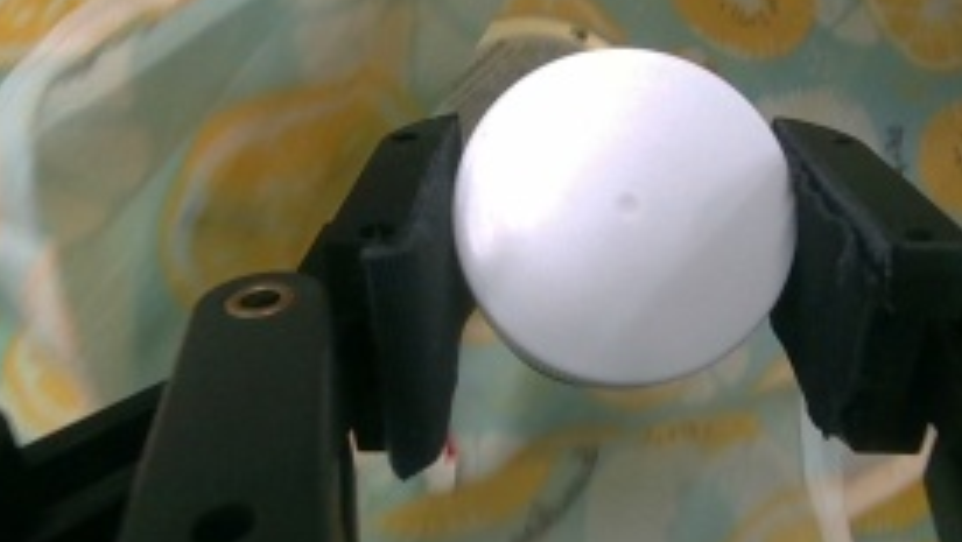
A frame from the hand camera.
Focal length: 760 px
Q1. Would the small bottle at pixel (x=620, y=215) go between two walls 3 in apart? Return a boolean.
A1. true

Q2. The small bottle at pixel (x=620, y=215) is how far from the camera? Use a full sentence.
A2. Seen from the camera, the small bottle at pixel (x=620, y=215) lies at a depth of 8.1 cm.

